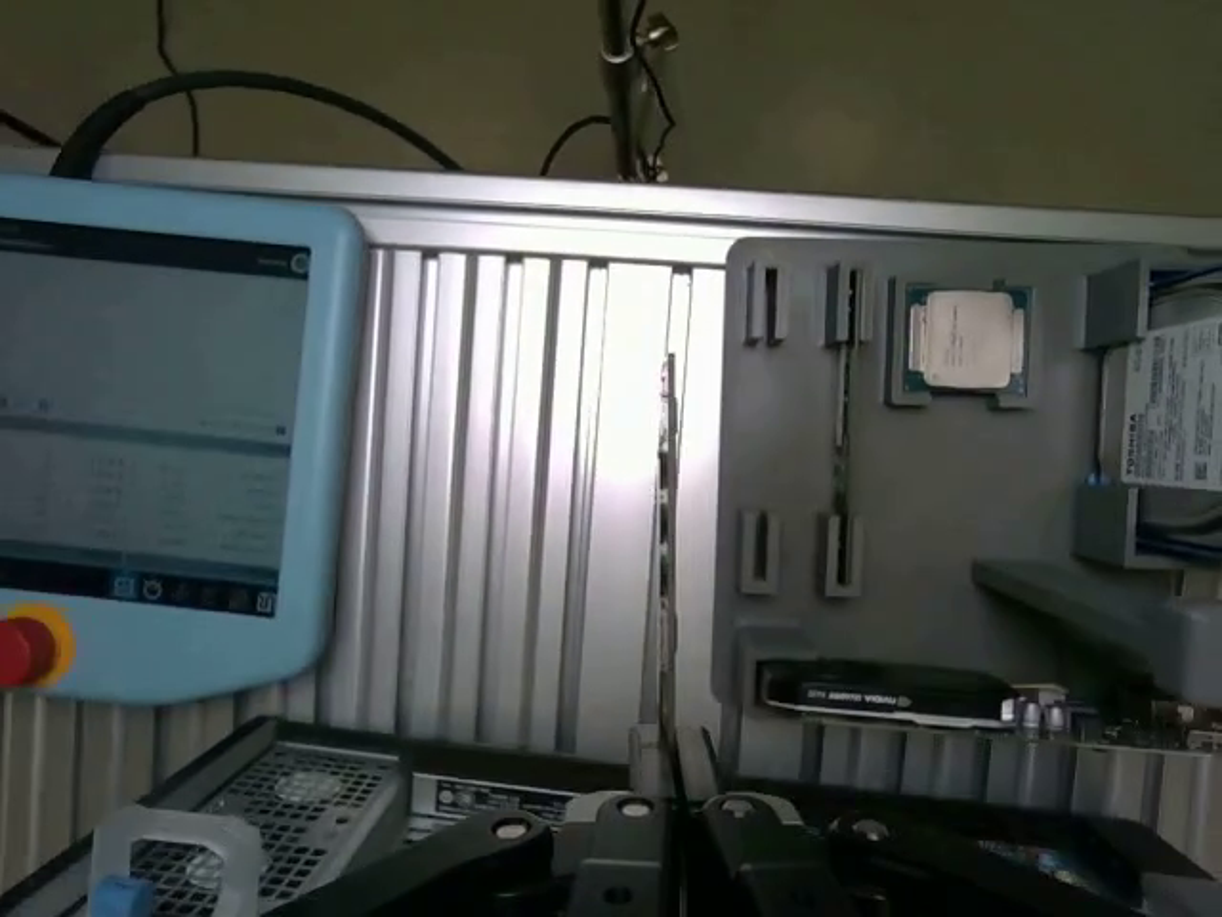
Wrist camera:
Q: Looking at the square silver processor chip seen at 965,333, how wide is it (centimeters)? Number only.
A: 5.0
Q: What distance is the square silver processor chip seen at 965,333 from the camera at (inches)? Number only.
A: 13.0
